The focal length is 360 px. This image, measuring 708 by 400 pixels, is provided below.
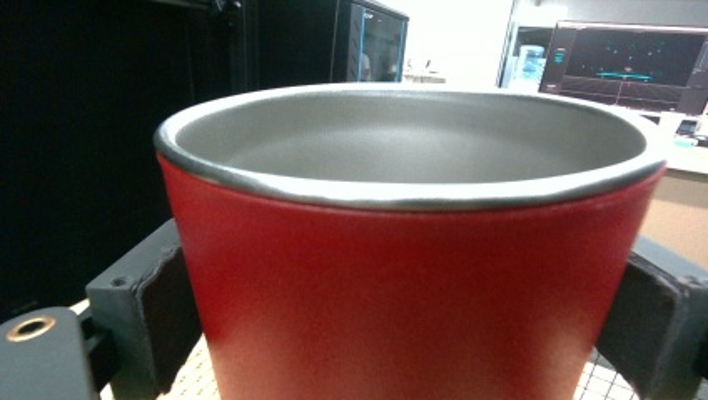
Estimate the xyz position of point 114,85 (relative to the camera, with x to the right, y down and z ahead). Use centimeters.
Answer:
(-66.9, -32.0, 100.9)

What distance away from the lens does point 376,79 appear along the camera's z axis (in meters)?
1.586

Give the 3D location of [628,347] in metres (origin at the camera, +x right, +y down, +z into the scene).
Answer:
(0.053, 0.029, 0.070)

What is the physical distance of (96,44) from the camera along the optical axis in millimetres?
940

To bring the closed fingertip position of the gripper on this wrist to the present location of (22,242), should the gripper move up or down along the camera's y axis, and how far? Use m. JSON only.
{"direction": "down", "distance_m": 0.100}

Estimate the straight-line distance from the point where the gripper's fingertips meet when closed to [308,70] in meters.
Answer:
1.290

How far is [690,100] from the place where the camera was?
1408 mm

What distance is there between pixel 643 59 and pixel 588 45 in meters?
0.204

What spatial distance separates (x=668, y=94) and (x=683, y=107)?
0.076 meters

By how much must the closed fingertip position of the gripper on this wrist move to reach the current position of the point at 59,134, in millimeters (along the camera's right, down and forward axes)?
(-754, -173, 800)

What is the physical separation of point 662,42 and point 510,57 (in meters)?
2.636

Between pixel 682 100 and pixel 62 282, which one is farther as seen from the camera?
pixel 682 100

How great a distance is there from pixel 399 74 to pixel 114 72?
1.236 metres

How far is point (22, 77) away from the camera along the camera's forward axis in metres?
0.824

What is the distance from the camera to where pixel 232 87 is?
137.3 centimetres

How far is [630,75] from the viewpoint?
1.459 metres

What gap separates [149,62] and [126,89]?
0.370ft

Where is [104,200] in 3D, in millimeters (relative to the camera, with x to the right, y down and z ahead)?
(-731, 3, 1058)

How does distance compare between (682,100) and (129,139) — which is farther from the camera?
(682,100)

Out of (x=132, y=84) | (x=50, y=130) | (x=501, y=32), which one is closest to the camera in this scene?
(x=50, y=130)

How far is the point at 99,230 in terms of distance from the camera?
42.04 inches

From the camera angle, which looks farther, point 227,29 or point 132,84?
point 227,29

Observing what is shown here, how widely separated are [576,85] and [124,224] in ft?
5.947

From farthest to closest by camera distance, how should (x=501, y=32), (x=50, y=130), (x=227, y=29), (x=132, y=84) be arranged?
(x=501, y=32), (x=227, y=29), (x=132, y=84), (x=50, y=130)

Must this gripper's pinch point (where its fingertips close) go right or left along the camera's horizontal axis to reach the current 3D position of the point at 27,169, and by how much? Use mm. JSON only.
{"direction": "left", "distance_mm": 793}

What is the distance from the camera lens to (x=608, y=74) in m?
1.486

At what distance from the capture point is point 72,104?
925 mm
